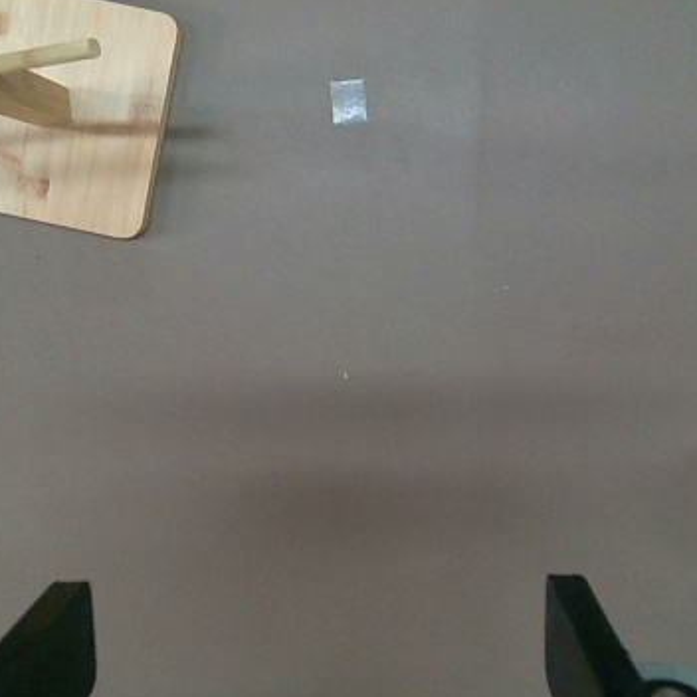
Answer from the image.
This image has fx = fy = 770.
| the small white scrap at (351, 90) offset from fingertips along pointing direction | 39.3cm |
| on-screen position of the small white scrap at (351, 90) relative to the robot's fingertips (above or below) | above |
